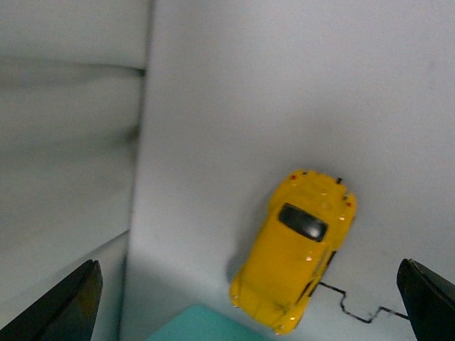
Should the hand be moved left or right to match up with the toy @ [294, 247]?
Right.

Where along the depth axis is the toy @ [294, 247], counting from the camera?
19.1 centimeters.

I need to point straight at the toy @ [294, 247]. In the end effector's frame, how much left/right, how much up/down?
3.5 centimeters right; 5.4 centimeters down.

